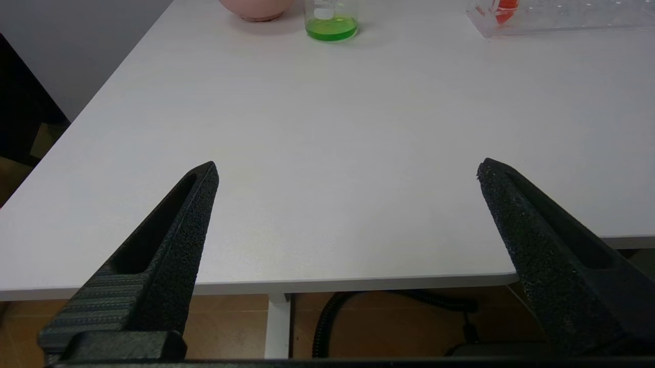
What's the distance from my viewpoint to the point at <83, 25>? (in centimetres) Around 68.7 centimetres.
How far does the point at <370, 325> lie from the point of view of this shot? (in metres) It's roughly 0.876 metres from the lens.
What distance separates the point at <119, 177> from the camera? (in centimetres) 29.7 centimetres.
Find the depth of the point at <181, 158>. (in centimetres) Close to 31.0 centimetres.
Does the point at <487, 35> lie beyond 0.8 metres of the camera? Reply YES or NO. NO
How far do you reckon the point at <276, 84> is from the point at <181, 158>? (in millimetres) 142 millimetres
